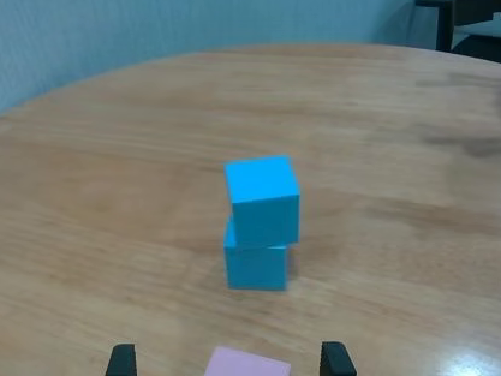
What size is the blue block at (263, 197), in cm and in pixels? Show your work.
True span: about 4.1 cm
Edges: (258, 159), (271, 246)
Apparent span = sqrt((271 - 258)^2 + (246 - 159)^2) = 88 px
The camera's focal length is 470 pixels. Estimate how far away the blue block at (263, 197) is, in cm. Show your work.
Depth = focal length * true span / apparent span = 470 * 4.1 / 88 = 21.9 cm
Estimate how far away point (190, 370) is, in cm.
21.0
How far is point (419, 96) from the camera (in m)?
0.363
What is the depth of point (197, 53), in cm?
48.4
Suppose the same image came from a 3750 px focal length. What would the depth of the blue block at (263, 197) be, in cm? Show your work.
Depth = focal length * true span / apparent span = 3750 * 4.1 / 88 = 174.7 cm
